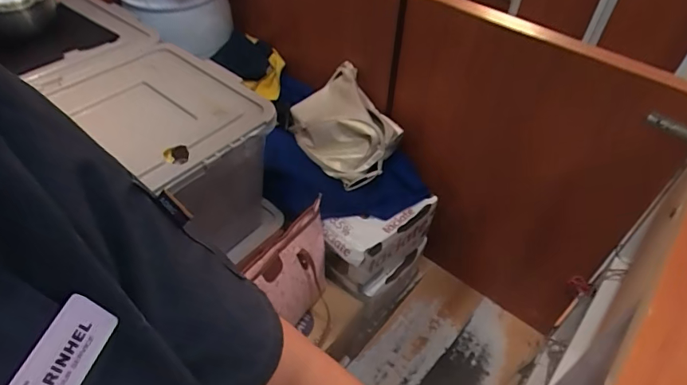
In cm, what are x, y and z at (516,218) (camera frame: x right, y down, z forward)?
(53.7, 8.1, 140.6)

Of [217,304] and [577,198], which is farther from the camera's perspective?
[577,198]

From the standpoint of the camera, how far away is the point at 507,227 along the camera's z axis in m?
1.433

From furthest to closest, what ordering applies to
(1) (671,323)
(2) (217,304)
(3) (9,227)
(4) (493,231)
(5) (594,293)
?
(4) (493,231) → (5) (594,293) → (1) (671,323) → (2) (217,304) → (3) (9,227)

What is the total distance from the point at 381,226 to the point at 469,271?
519 mm

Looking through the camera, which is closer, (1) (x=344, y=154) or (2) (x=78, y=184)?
(2) (x=78, y=184)

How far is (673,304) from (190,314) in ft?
1.752

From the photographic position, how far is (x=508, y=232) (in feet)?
4.713

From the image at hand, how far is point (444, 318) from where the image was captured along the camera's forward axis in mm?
1425

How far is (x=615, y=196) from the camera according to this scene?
1.149 meters

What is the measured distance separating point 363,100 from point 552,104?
0.482 metres

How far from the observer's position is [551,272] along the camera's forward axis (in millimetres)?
1391

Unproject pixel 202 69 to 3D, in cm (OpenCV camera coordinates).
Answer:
(-33.0, -28.7, 105.4)

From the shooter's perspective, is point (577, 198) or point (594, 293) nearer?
point (594, 293)

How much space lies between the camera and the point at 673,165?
1025 millimetres

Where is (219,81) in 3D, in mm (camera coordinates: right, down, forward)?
(-283, -254, 1033)

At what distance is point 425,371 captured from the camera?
4.306 ft

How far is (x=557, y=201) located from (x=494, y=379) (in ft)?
1.790

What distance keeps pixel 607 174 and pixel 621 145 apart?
0.088 m

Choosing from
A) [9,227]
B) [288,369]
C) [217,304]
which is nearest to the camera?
[9,227]

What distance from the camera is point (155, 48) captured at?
43.83 inches

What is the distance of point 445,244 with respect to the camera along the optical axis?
152.3cm
